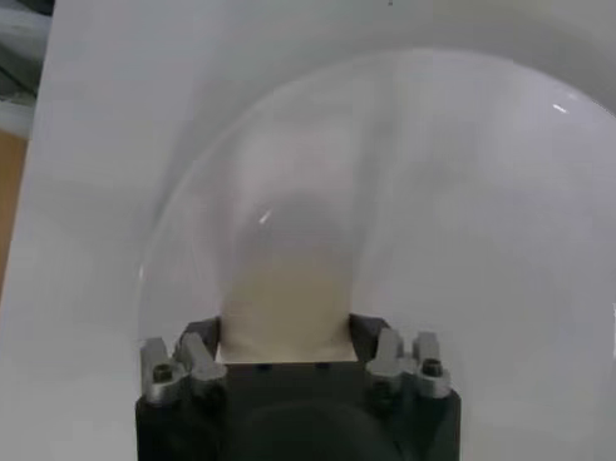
> what is distance of point (501, 372) to the camera
It's about 253 mm away.
> Work out how far point (538, 284) is from the camera's viewpoint.
251 mm.
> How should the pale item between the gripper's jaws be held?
Grip it gently but steadily from both sides, in case it is soft or slips.
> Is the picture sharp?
No, it looks soft and somewhat blurry, with little fine detail.
> Less than 500 mm from the camera: is that where the point located at (289, 301) is? Yes or no?
yes
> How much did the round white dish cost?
Can't tell from the photo.
> How far does the camera sit from point (232, 158)?
Roughly 226 mm from the viewpoint.
